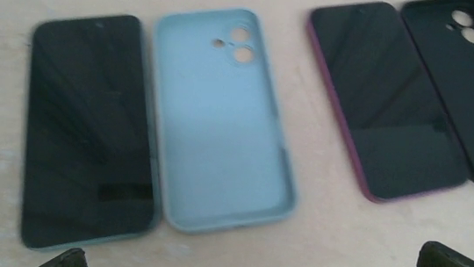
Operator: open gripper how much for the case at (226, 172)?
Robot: 74 millimeters.
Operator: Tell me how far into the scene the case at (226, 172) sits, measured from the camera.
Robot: 197 millimeters.
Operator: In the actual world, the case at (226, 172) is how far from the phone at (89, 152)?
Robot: 78 millimeters.
